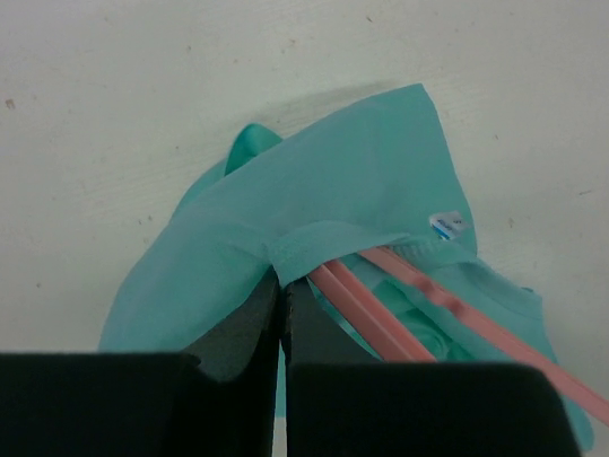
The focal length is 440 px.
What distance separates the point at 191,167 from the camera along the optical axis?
0.323m

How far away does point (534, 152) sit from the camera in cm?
33.4

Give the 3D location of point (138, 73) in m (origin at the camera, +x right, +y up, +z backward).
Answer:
(-0.121, 0.113, -0.318)

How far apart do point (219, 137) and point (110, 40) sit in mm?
105

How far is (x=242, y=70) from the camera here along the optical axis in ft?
1.053

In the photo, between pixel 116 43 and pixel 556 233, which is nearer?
pixel 116 43

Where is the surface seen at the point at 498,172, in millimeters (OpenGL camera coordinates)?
(148, 43, -334)

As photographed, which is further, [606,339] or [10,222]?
[606,339]

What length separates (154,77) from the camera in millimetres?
318

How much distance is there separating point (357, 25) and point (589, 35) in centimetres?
17.9

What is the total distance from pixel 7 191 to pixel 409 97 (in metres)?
0.302

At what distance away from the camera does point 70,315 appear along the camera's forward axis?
32.5cm

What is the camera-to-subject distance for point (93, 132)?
31.8 cm

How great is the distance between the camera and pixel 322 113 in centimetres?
32.5

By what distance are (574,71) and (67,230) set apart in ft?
1.314

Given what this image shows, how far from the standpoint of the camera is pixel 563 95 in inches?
13.10

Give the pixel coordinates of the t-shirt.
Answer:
(332, 185)
